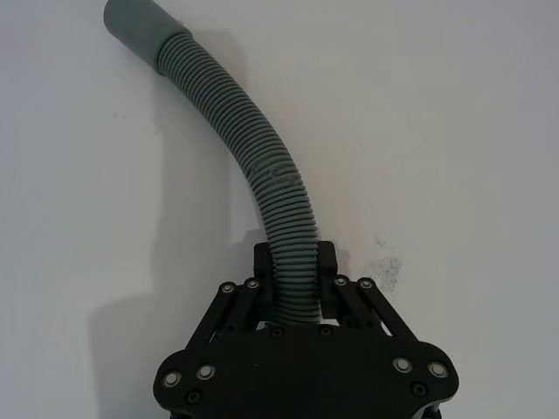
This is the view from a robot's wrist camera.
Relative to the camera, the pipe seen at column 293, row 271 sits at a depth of 16.0 cm.
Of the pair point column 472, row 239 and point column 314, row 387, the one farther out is point column 472, row 239.
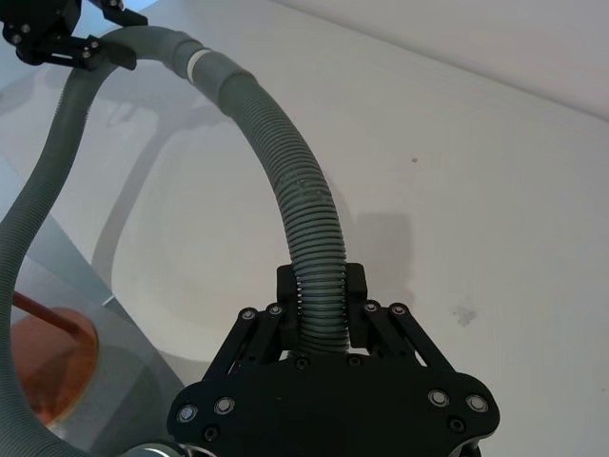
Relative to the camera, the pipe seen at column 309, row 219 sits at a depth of 16.6 cm.
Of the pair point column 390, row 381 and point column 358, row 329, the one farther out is point column 358, row 329.
